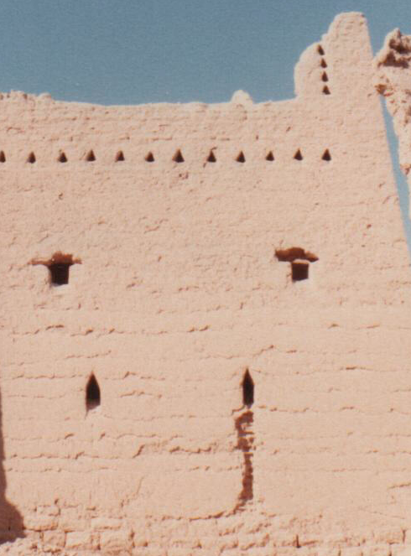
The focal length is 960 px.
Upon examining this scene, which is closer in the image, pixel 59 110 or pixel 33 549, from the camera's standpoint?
pixel 33 549

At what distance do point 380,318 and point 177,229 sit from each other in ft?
8.59

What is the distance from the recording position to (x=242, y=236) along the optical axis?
11.7m

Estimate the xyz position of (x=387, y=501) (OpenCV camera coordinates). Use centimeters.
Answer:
(192, 236, 1055)

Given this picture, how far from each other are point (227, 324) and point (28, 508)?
306cm

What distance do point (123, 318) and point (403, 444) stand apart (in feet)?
11.3

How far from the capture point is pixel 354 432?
1079 cm

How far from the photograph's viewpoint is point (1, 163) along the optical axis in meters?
12.2

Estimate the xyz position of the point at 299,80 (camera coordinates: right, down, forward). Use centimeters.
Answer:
(121, -255, 1242)

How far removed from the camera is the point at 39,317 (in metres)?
11.4

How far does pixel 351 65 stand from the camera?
12.4m

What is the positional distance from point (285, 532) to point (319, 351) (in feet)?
6.63

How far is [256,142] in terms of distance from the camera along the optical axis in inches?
478

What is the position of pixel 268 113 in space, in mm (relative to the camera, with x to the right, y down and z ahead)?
(807, -2100, 12254)

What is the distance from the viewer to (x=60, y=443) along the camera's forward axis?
10914 millimetres

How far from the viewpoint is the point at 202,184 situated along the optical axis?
1197cm

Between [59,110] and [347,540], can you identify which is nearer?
[347,540]

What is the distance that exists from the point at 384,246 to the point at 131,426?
3.64 m

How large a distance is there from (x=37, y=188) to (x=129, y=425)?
3263 millimetres

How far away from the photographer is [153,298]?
11.5m
